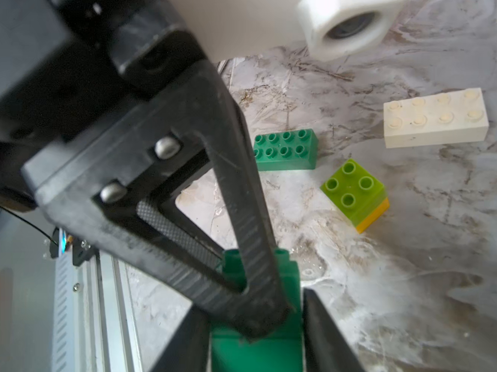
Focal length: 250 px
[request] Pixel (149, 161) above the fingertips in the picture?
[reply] Yes
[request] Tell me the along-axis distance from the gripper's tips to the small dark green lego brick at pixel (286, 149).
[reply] 6.2 inches
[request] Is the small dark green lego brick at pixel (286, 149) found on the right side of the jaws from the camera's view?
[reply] Yes
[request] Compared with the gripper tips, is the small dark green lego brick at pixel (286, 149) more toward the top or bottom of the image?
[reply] Top
